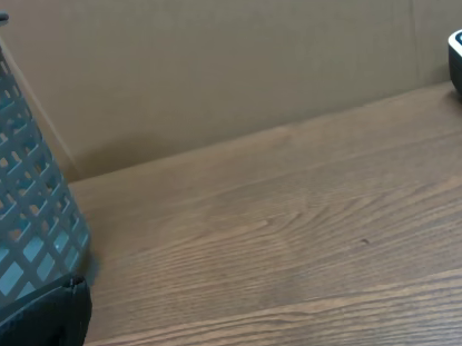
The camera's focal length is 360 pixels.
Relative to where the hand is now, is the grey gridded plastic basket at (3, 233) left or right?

Left.

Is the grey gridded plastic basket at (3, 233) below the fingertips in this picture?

No.

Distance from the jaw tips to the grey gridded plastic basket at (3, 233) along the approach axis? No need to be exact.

6 inches.

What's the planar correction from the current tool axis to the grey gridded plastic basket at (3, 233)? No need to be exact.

Left 8 inches and down 4 inches.

